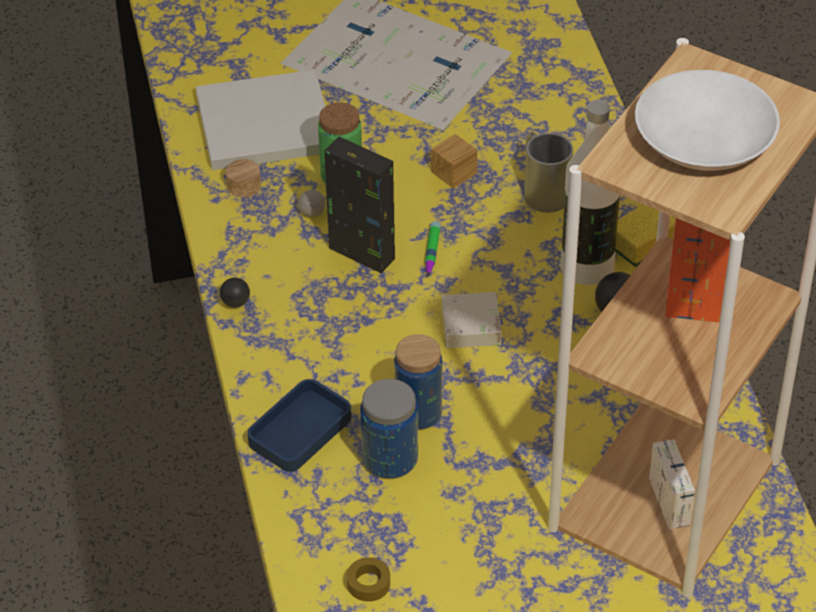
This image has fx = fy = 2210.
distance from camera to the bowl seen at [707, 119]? Approximately 2.4 meters.
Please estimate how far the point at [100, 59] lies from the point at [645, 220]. Approximately 2.0 meters.
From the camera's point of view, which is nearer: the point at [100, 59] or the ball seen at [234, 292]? The ball seen at [234, 292].
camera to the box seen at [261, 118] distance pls Approximately 3.3 meters.
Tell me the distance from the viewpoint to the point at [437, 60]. Approximately 3.5 meters.
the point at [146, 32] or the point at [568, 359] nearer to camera The point at [568, 359].
